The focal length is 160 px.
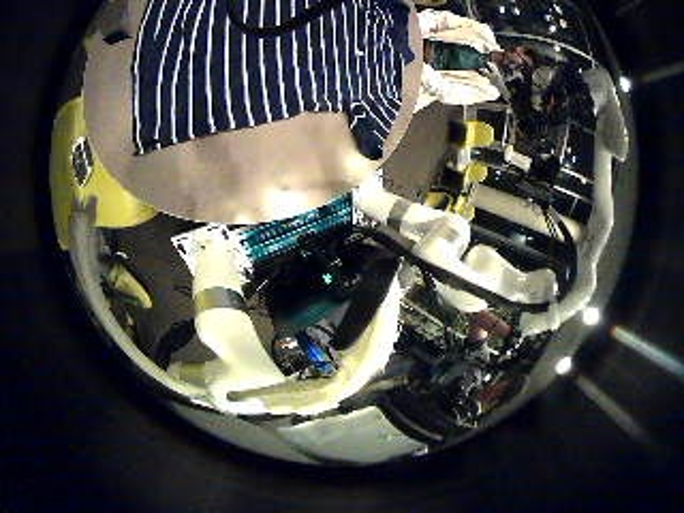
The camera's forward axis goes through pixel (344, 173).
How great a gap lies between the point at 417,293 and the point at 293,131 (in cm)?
365.1

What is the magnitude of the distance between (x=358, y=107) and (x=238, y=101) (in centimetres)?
22.6

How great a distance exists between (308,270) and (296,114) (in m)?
0.385

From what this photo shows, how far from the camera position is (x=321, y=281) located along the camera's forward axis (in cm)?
36.2

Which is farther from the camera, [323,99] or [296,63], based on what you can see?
[323,99]

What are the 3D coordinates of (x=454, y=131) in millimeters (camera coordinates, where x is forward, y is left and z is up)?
(2525, -1985, 755)

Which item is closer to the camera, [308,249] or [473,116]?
[308,249]

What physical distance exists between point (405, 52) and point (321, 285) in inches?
25.94

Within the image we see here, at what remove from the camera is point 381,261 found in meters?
0.401

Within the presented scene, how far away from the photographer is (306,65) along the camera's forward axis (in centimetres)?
24.7

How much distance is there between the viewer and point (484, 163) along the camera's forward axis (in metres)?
2.999

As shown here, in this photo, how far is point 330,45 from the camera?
0.261 m

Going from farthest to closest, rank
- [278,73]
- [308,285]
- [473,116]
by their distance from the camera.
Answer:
[473,116], [308,285], [278,73]

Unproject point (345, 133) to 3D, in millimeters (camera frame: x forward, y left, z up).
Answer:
(339, -1, 84)

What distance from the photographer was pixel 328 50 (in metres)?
0.261

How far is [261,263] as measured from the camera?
0.351 m

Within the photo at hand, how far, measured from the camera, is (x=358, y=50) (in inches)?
11.74

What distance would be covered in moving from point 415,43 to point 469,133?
8.568ft

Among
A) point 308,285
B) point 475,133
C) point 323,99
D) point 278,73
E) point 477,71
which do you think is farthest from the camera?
point 475,133

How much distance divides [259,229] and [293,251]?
0.114 metres

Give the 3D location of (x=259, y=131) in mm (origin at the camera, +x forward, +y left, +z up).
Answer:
(235, 135, 66)

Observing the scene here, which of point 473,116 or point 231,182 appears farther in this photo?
point 473,116

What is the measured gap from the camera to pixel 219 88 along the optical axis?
17.7 cm
